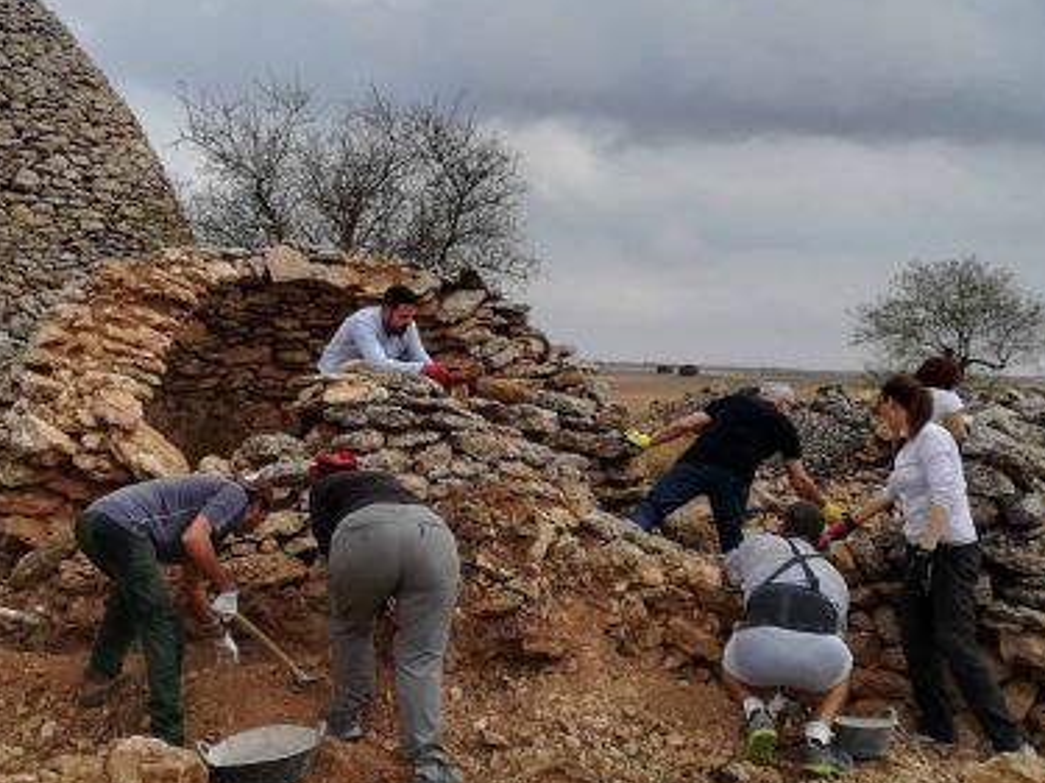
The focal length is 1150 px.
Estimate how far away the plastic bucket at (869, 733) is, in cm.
488.3
